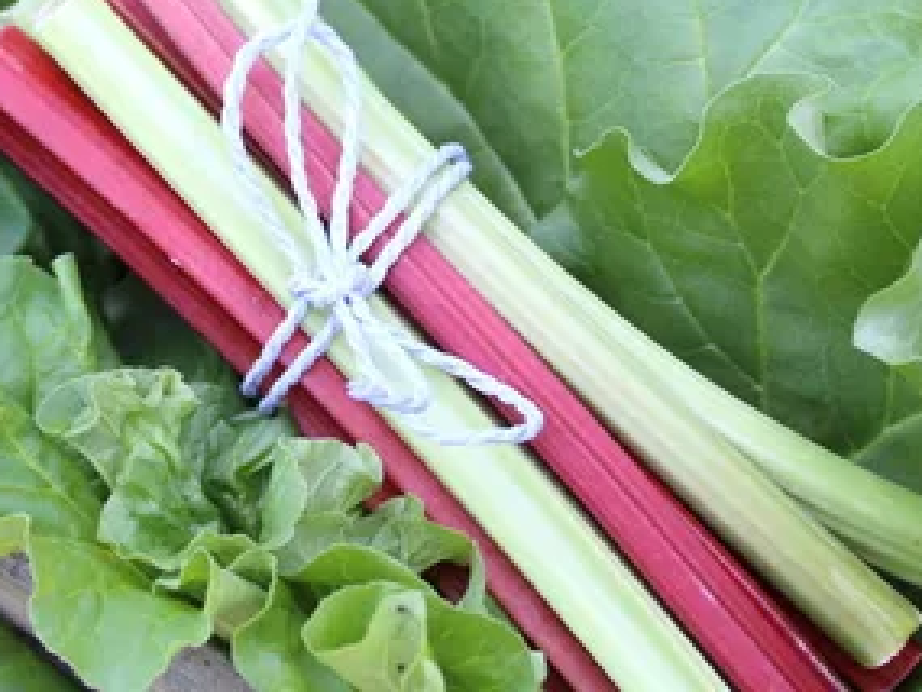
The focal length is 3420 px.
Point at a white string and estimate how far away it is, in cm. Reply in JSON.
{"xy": [347, 253], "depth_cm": 80.8}
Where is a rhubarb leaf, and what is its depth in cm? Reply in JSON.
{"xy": [697, 82], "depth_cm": 83.6}
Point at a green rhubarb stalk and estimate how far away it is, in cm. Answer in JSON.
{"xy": [551, 308], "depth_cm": 81.1}
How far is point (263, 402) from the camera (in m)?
0.820
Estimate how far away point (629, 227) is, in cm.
82.5
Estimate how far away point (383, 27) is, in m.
0.874
